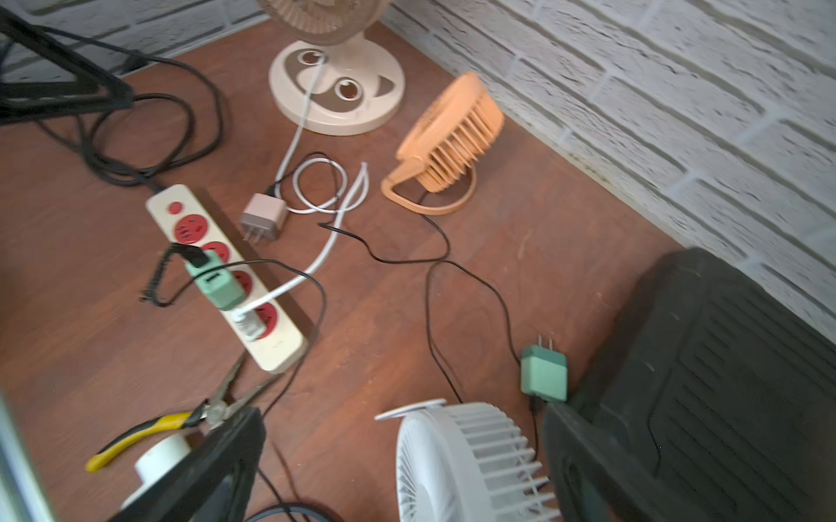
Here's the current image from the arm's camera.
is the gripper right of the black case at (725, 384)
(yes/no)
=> no
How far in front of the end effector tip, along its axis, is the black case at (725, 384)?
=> around 133 mm
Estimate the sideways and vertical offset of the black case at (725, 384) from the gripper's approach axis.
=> right by 295 mm, then down by 132 mm
